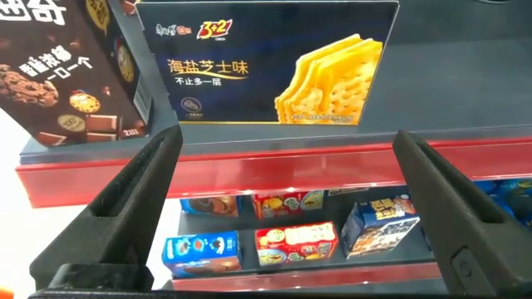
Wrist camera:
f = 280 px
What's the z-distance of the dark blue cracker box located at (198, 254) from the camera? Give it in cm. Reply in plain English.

The depth of the dark blue cracker box located at (198, 254) is 49.6 cm.

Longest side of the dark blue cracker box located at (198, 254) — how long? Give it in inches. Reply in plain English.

Based on the photo, the length of the dark blue cracker box located at (198, 254) is estimated at 5.5 in.

